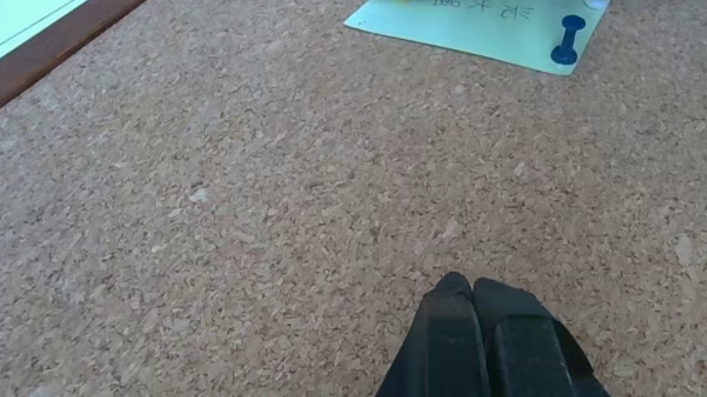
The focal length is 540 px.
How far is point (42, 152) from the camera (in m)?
0.143
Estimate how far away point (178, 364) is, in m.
0.102
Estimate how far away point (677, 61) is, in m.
0.157
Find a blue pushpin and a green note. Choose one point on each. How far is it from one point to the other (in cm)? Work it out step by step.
Blue pushpin: at (565, 55), depth ≈ 15.8 cm
Green note: at (495, 17), depth ≈ 17.7 cm
Gap across the image ≈ 2.7 cm
Depth gap = 17.7 - 15.8 = 1.9 cm
Total distance = √(gap across the image² + depth gap²) = √(2.7² + 1.9²) = 3.3 cm
